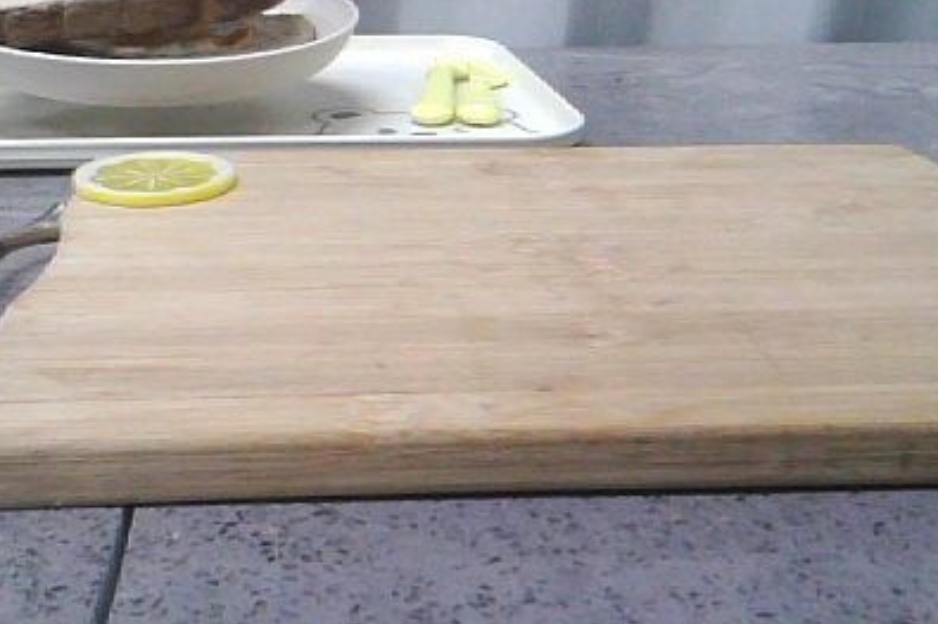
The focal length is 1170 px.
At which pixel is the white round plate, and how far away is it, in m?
(148, 81), 0.477 m
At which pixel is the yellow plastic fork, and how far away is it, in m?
(433, 107), 0.561 m
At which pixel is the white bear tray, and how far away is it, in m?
(412, 107), 0.563 m
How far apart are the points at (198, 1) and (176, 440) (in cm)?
30.7
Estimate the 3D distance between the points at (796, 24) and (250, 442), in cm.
69.6
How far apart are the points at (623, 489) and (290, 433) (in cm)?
7.5
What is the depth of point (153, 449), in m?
0.251
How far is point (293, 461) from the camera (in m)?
0.254
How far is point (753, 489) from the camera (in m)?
0.261
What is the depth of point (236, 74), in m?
0.490
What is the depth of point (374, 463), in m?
0.255
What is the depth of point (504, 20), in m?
0.815
